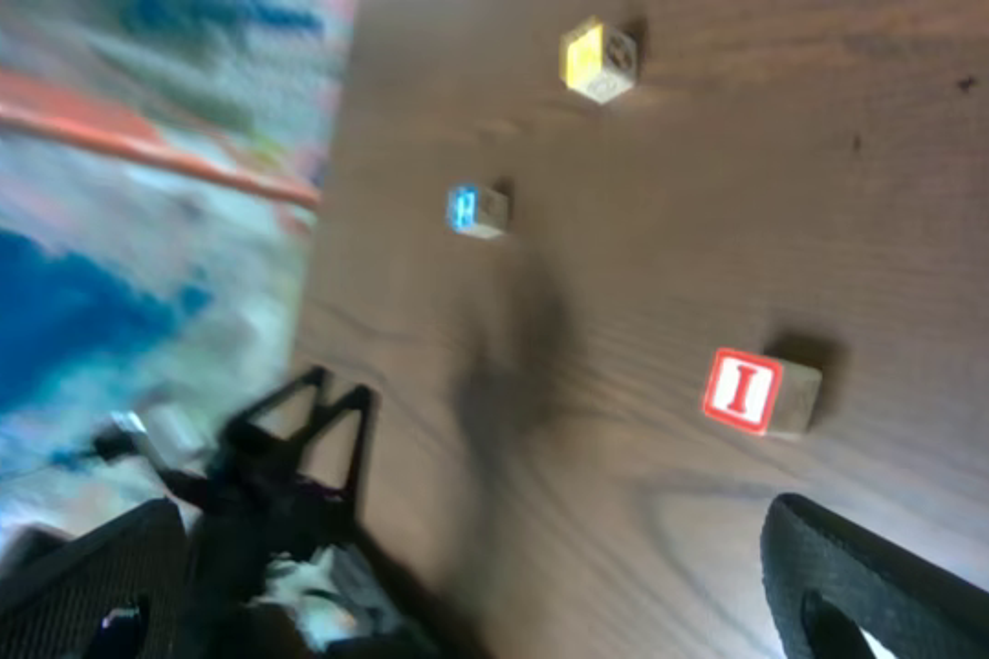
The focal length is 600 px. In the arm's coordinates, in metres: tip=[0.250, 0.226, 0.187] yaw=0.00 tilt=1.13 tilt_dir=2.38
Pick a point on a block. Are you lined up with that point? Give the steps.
Block: pixel (760, 387)
Spot straight below the gripper: (959, 510)
Offset right in the image ≈ -0.048 m
Offset up in the image ≈ 0.045 m
Image right, in the arm's axes = (cos(yaw), sin(yaw)) = (cos(0.00), sin(0.00)) = (1.000, 0.000)
Image up, in the arm's axes = (-sin(yaw), cos(yaw)) = (0.000, 1.000)
Move = offset right * image right + offset up * image up = -0.048 * (1.000, 0.000) + 0.045 * (0.000, 1.000) = (-0.048, 0.045) m
Target = tip + move = (0.250, 0.226) + (-0.048, 0.045) = (0.202, 0.271) m
Length of the move = sqrt((-0.048)^2 + 0.045^2) = 0.066 m
Lined up (within 0.02 m)? 0.066 >= 0.02, so no
